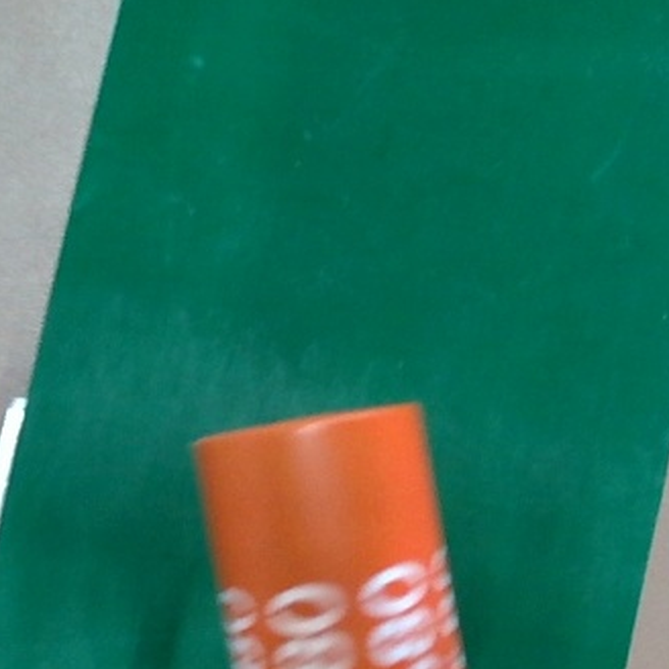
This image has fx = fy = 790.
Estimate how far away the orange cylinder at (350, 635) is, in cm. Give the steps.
Actual size ≈ 3.8 cm
Endpoints: (230, 656), (456, 618)
Size in the image = √((456 - 230)² + (656 - 618)²) = 229 px
Distance from the camera = focal length · actual size / size in the image = 790 · 3.8 / 229 = 13.1 cm
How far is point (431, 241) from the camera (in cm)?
18.1
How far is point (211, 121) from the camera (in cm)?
17.2
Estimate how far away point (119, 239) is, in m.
0.169
